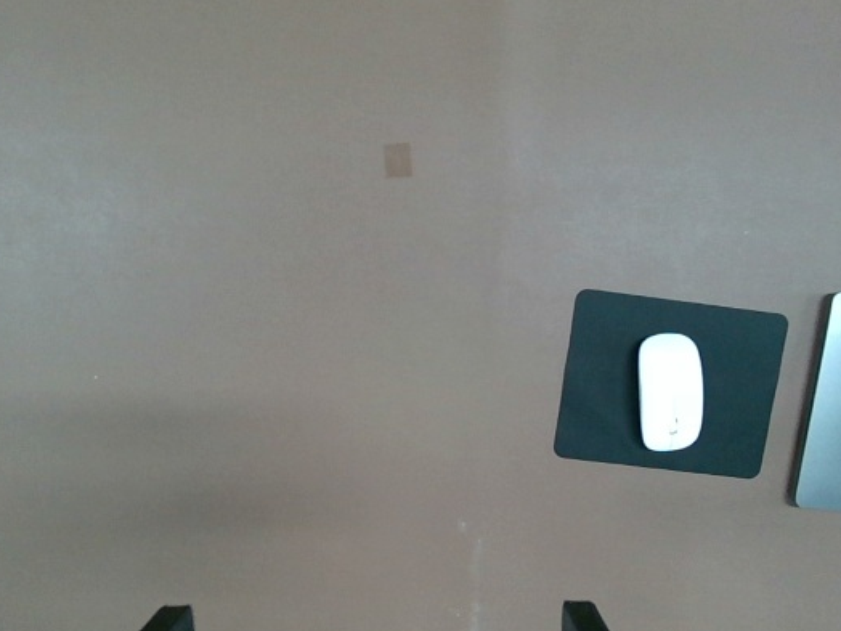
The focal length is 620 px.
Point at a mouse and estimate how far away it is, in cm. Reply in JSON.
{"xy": [670, 376], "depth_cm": 57.3}
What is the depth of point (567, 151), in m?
0.564
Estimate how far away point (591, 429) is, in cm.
59.9
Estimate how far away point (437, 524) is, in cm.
60.9
